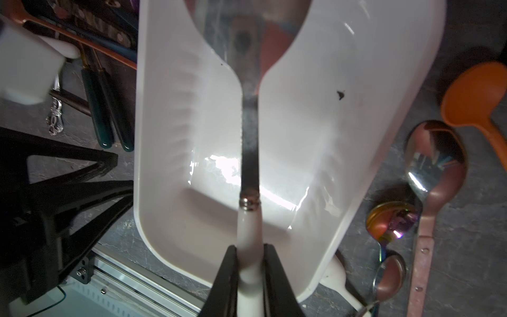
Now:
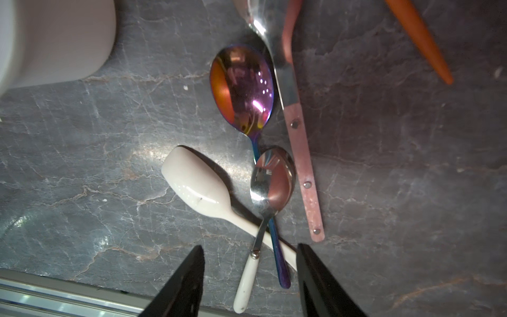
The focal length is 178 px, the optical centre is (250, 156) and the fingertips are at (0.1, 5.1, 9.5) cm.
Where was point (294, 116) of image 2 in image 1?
[425, 245]
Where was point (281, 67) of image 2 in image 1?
[426, 216]
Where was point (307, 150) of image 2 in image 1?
[428, 269]
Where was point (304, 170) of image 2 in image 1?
[420, 279]
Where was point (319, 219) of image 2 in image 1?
[420, 314]
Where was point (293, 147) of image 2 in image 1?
[416, 262]
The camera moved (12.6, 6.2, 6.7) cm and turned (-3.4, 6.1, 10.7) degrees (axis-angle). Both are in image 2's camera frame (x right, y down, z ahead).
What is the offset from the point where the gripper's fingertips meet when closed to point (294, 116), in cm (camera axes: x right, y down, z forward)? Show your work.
Match in image 1: (425, 245)
Lens distortion: small
With the camera's turn undone = (425, 245) rotated by (3.4, -6.1, -10.7) degrees = (399, 197)
Shift in x = 399 - 294 = 105 px
Pixels from centre = 399 - 250 = 149 px
Depth = (focal length * move right - pixels from centre * move ahead) / shift = (178 * 12.6 - 149 * 6.7) / 105 = (2242.8 - 998.3) / 105 = 1244.5 / 105 = 11.9 cm
Right of the camera: about 2.9 cm
Down from the camera: about -2.4 cm
Offset = (right, down, depth) - fingertips = (2.9, -2.4, 11.9) - (0.1, 5.1, 9.5) = (2.8, -7.5, 2.4) cm
Between the fingers? no
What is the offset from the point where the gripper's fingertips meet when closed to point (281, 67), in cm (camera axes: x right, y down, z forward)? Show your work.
Match in image 1: (426, 216)
Lens distortion: small
With the camera's turn undone = (426, 216) rotated by (3.4, -6.1, -10.7) degrees = (396, 171)
Shift in x = 396 - 281 = 115 px
Pixels from centre = 396 - 250 = 146 px
Depth = (focal length * move right - pixels from centre * move ahead) / shift = (178 * 12.6 - 146 * 6.7) / 115 = (2242.8 - 978.2) / 115 = 1264.6 / 115 = 11.0 cm
Right of the camera: about 1.9 cm
Down from the camera: about -5.1 cm
Offset = (right, down, depth) - fingertips = (1.9, -5.1, 11.0) - (0.1, 5.1, 9.5) = (1.8, -10.2, 1.5) cm
Between the fingers? no
